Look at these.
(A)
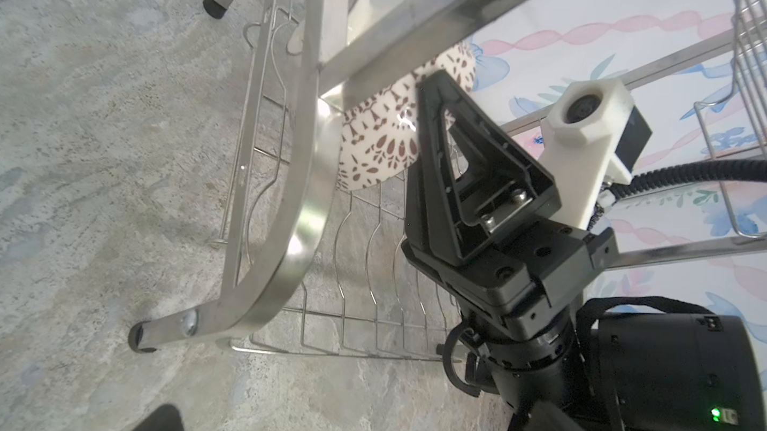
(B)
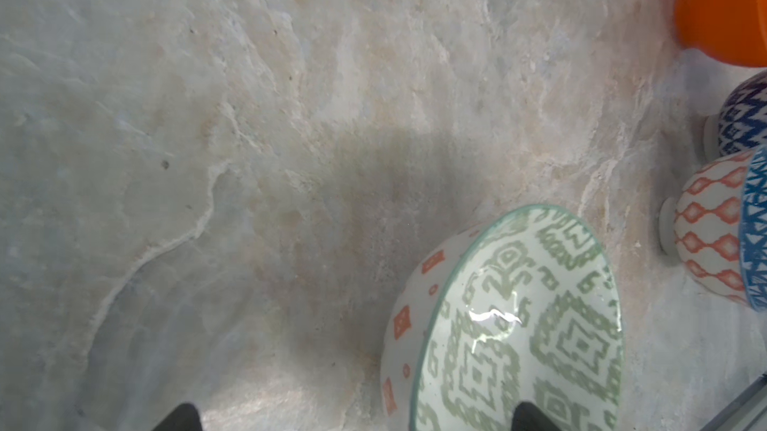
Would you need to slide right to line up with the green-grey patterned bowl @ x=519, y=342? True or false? true
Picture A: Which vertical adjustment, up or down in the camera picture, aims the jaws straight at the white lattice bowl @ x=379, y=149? up
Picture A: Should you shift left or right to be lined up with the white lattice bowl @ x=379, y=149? right
